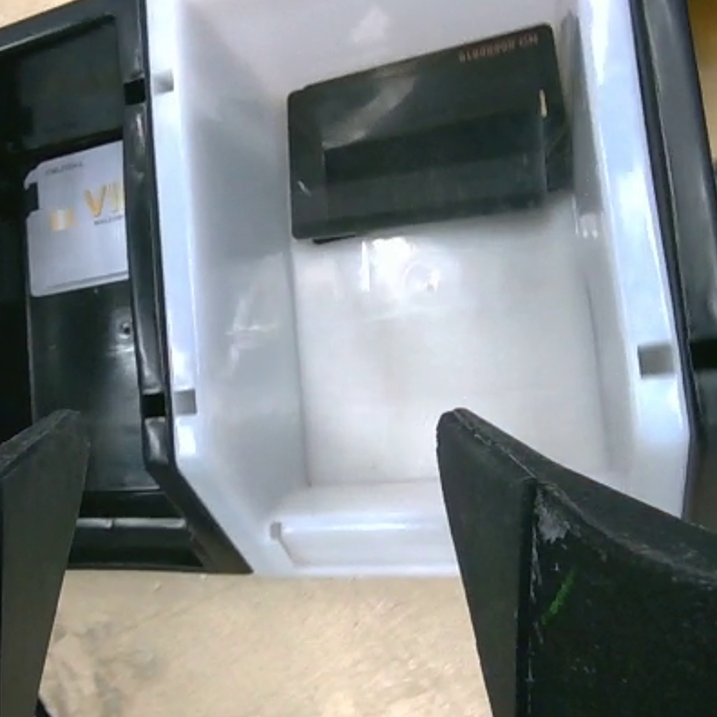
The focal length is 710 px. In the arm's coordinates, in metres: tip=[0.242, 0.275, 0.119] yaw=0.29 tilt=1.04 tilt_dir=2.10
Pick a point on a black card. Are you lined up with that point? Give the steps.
Black card: pixel (444, 134)
Where the gripper would land if it went straight down: (378, 422)
Error right in the picture: about 0.027 m
Error up in the picture: about 0.094 m
Picture right, in the arm's axes = (cos(yaw), sin(yaw)) = (cos(0.29), sin(0.29)) = (0.958, 0.286)
Picture up, in the arm's axes = (-sin(yaw), cos(yaw)) = (-0.286, 0.958)
Move = error right * picture right + error up * picture up = 0.027 * (0.958, 0.286) + 0.094 * (-0.286, 0.958) = (-0.001, 0.098) m
New position = tip + move = (0.242, 0.275) + (-0.001, 0.098) = (0.241, 0.373) m
Distance to move = sqrt((-0.001)^2 + 0.098^2) = 0.098 m
Lined up (within 0.02 m)? 0.098 >= 0.02, so no
